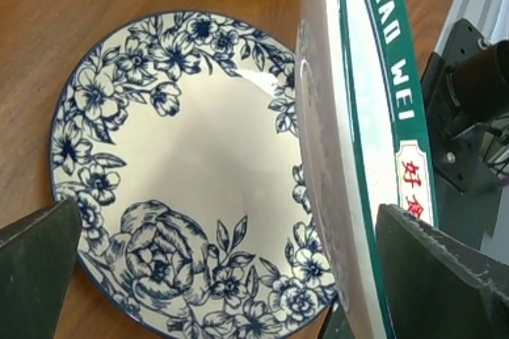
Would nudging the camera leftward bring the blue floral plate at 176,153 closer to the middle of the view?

Yes.

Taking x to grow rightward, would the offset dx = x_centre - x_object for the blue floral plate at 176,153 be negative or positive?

Positive.

